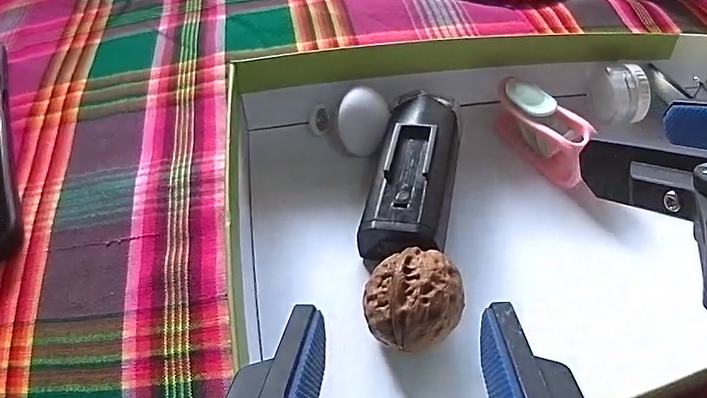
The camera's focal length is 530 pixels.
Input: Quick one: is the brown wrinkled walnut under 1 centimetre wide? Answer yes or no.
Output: No.
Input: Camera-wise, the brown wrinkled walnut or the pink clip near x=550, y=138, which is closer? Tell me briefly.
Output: The brown wrinkled walnut is closest.
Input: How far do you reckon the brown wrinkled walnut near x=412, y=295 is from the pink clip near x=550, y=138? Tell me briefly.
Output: Roughly 8.5 centimetres in a straight line.
